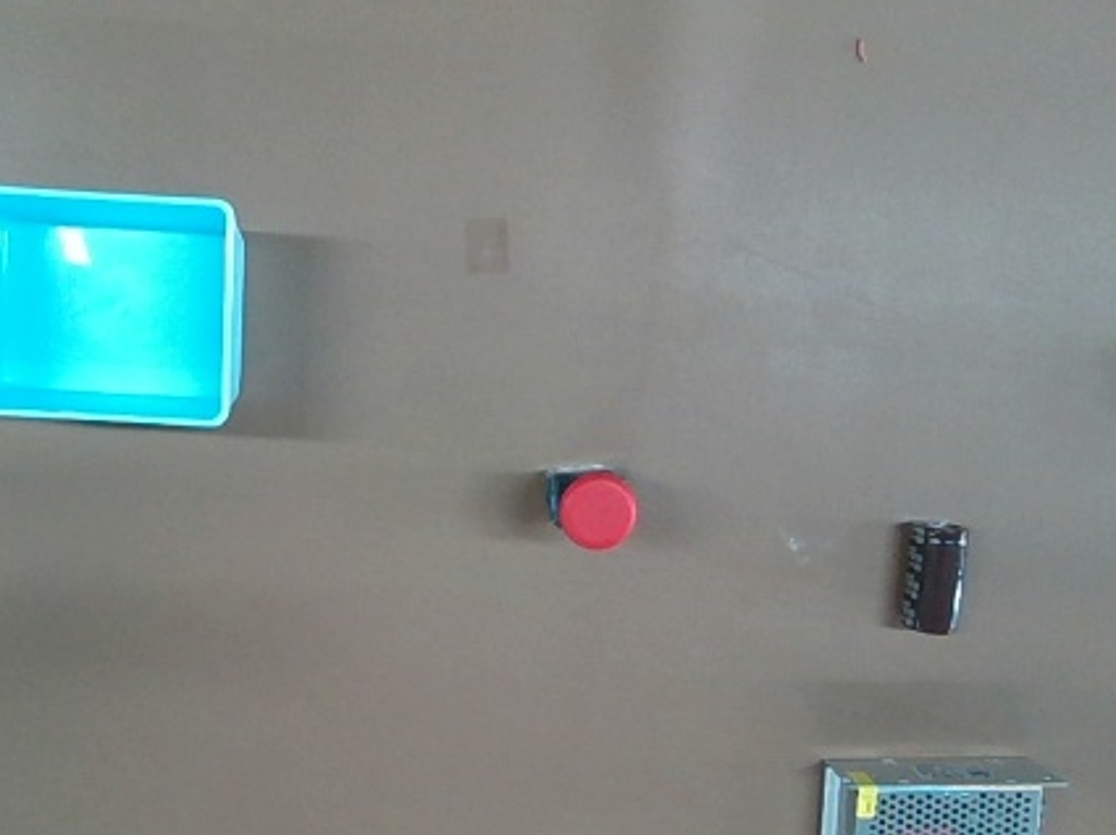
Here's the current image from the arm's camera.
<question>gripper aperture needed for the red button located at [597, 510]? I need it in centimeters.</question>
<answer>Something like 3.8 centimeters.</answer>
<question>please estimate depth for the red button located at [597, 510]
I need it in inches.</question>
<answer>19.8 inches from the camera.</answer>
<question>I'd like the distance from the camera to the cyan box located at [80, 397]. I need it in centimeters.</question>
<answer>53.9 centimeters, roughly.</answer>
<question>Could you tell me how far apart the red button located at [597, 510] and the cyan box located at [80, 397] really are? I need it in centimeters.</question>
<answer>Straight line: 27.8 centimeters.</answer>
